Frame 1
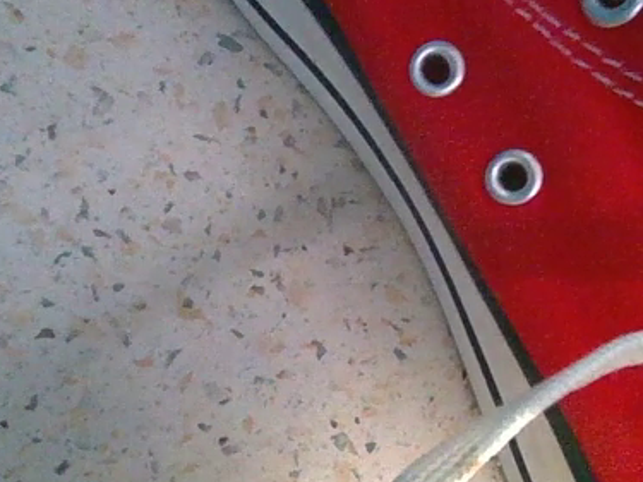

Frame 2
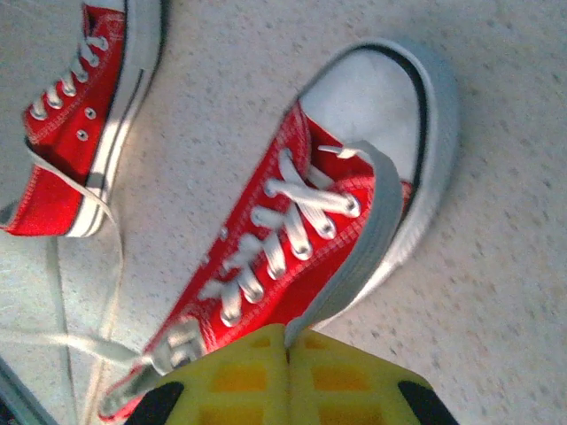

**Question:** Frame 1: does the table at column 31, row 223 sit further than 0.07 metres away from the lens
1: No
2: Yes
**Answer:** 2

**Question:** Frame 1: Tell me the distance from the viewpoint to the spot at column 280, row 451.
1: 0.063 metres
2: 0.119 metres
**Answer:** 2

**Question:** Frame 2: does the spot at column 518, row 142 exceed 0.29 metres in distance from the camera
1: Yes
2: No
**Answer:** 2

